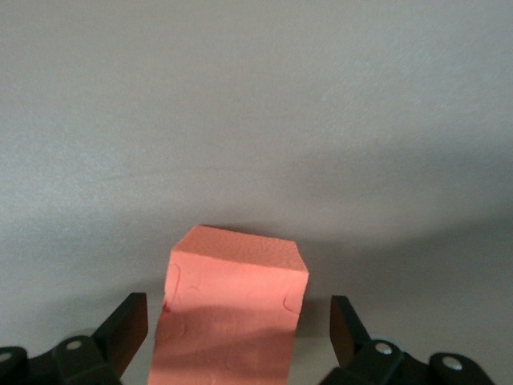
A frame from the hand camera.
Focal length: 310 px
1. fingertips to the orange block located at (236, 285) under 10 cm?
Yes.
